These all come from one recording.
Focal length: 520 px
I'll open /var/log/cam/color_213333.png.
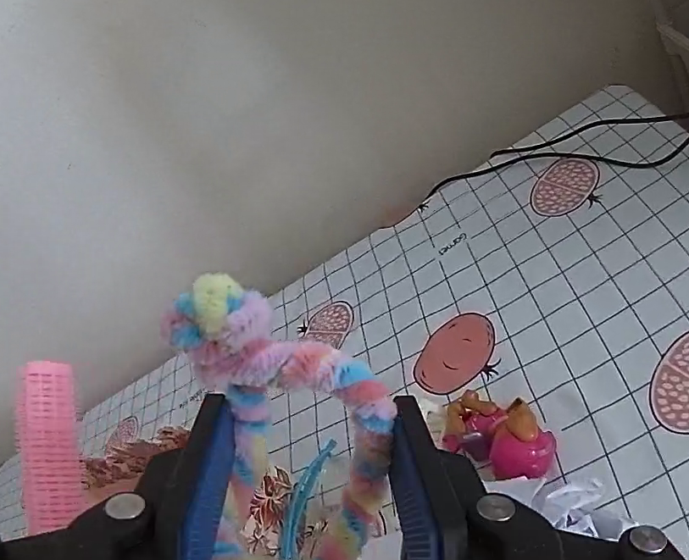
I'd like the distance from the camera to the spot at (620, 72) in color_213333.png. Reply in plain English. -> The spot at (620, 72) in color_213333.png sits about 48.6cm away.
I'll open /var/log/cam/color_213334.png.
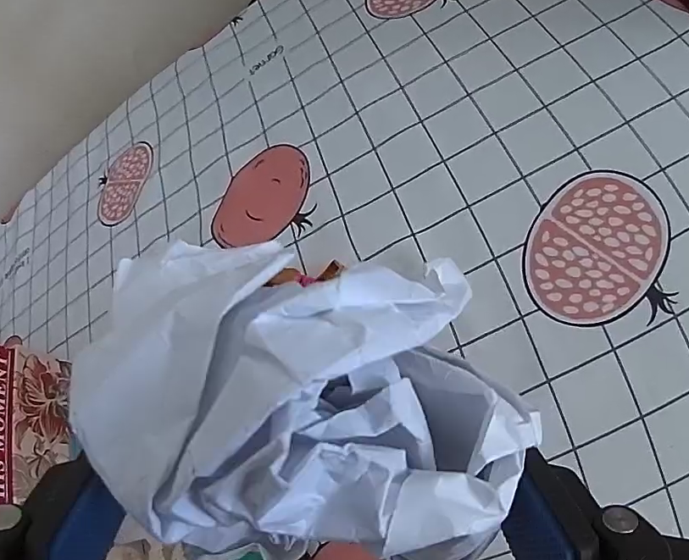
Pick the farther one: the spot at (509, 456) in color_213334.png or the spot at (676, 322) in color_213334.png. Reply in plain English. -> Probably the spot at (676, 322) in color_213334.png.
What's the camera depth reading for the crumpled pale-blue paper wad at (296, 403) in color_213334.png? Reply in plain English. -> I'd say 7.8cm.
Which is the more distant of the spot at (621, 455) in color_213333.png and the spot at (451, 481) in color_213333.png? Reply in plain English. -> The spot at (621, 455) in color_213333.png, by depth.
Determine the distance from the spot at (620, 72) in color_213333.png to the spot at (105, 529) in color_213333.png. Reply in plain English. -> Approximately 60.5cm.
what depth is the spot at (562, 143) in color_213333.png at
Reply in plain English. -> Its depth is about 45.8cm.
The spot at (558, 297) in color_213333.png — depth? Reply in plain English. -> That's 36.6cm.
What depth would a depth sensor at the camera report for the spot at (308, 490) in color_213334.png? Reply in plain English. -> The camera is 7.9cm from the spot at (308, 490) in color_213334.png.
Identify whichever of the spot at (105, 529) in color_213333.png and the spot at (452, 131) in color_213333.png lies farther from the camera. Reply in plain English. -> The spot at (452, 131) in color_213333.png is the more distant one.
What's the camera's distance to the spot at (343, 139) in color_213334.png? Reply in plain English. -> Looks like 31.2cm.
